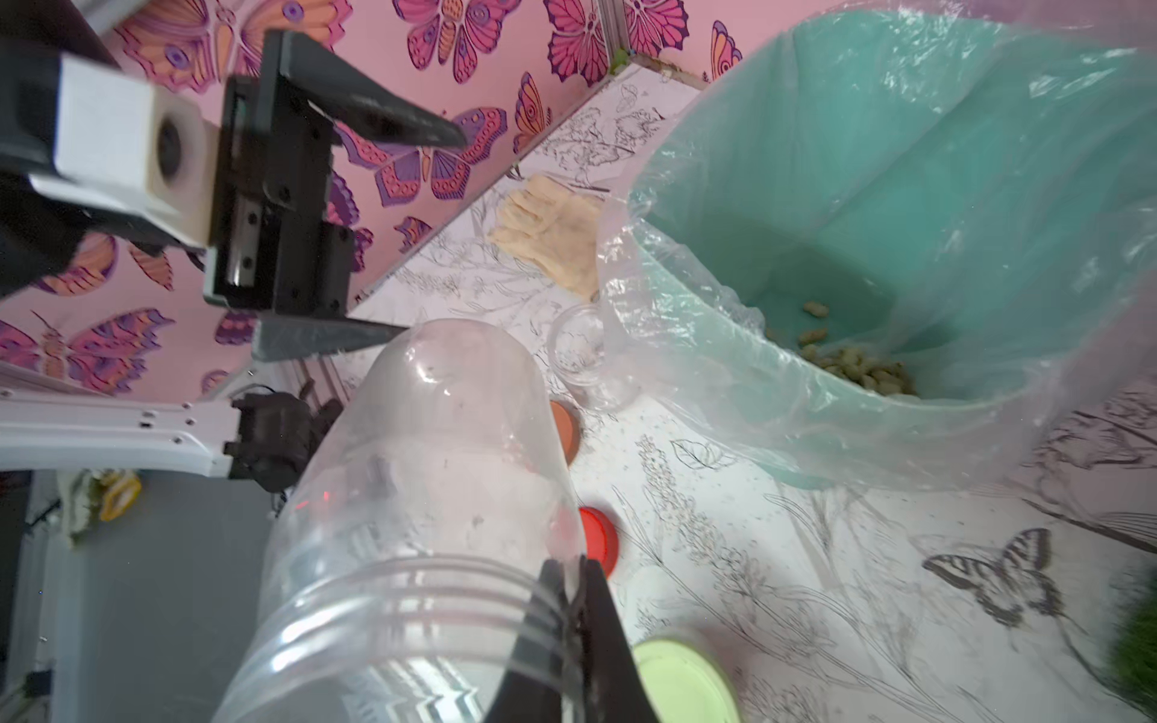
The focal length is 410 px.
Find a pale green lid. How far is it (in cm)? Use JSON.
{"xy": [684, 684], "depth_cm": 24.3}
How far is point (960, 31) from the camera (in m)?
0.23
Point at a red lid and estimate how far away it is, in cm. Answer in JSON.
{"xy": [596, 523], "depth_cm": 39.3}
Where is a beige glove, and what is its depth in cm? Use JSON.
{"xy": [548, 219], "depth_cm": 61.4}
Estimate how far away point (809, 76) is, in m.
0.28
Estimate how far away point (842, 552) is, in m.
0.35
